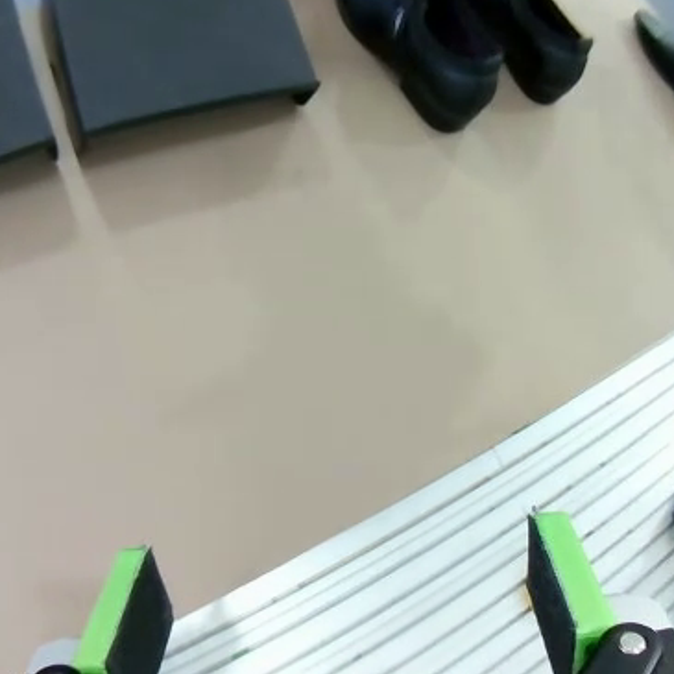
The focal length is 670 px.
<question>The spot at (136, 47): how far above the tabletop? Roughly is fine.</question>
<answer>roughly 3 inches</answer>
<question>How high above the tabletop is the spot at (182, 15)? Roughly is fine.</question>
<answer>roughly 3 inches</answer>
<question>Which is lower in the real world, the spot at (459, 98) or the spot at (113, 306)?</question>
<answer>the spot at (113, 306)</answer>
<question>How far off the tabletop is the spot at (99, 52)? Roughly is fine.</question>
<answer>roughly 3 inches</answer>
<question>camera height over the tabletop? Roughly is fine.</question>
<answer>roughly 20 inches</answer>
